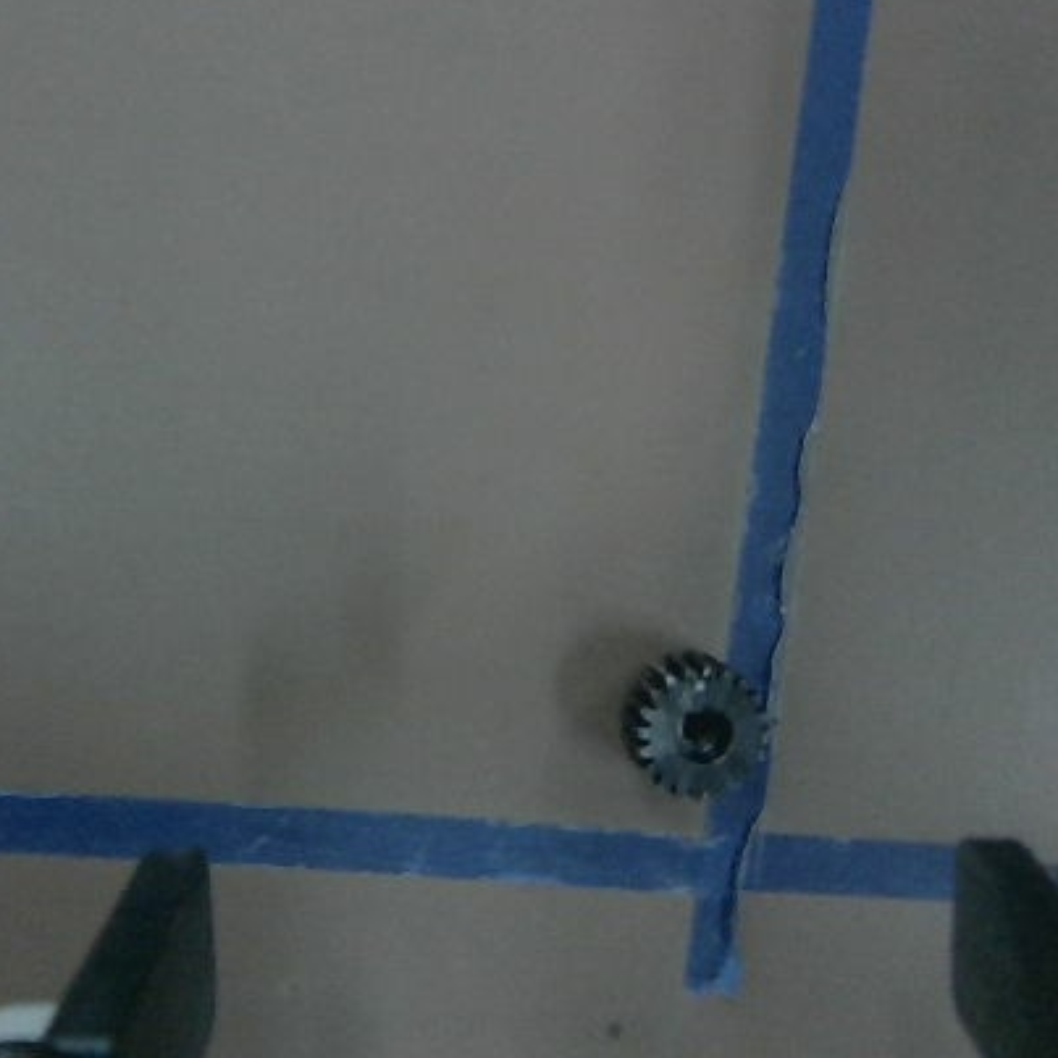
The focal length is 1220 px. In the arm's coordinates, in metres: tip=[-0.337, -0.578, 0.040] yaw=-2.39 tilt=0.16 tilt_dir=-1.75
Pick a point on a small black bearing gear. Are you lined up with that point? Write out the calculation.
Small black bearing gear: pixel (697, 728)
Where the gripper would land: (527, 779)
Gap right in the picture ~ 0.027 m
Gap up in the picture ~ 0.008 m
Picture right, in the arm's axes = (cos(yaw), sin(yaw)) = (cos(-2.39), sin(-2.39)) = (-0.731, -0.683)
Picture up, in the arm's axes = (-sin(yaw), cos(yaw)) = (0.683, -0.731)
Move = gap right * picture right + gap up * picture up = 0.027 * (-0.731, -0.683) + 0.008 * (0.683, -0.731) = (-0.014, -0.024) m
Target = tip + move = (-0.337, -0.578) + (-0.014, -0.024) = (-0.351, -0.602) m
Length of the move = sqrt((-0.014)**2 + (-0.024)**2) = 0.028 m
Lined up (within 0.02 m)? 0.028 >= 0.02, so no
